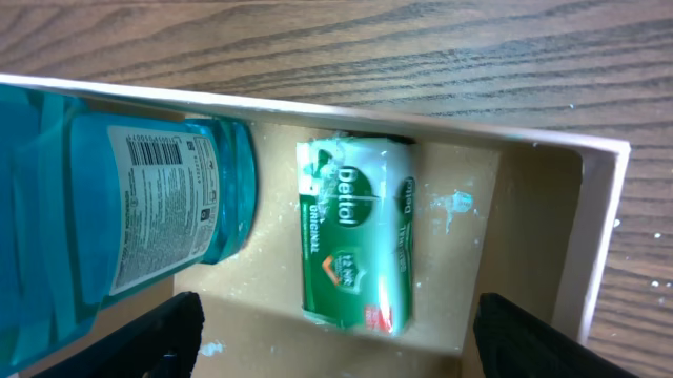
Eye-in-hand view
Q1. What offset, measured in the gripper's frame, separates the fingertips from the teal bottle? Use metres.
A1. left: 0.067, up: 0.025 and forward: 0.029

